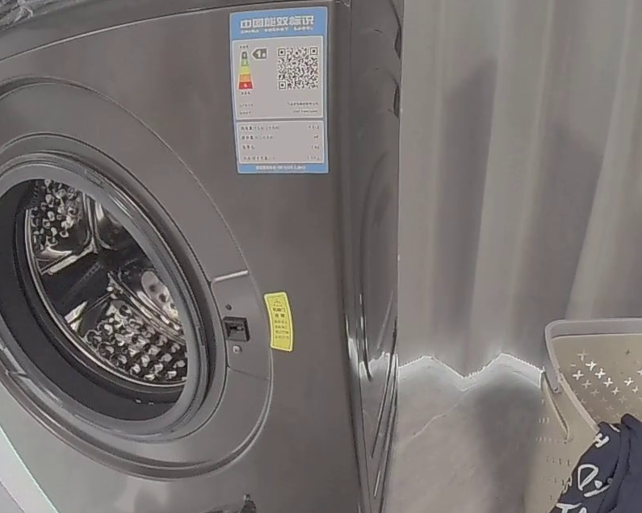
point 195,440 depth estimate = 453 mm
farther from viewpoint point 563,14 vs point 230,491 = Point 563,14
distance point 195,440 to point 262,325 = 194 mm
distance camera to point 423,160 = 842 mm
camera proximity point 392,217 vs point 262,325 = Point 262,325
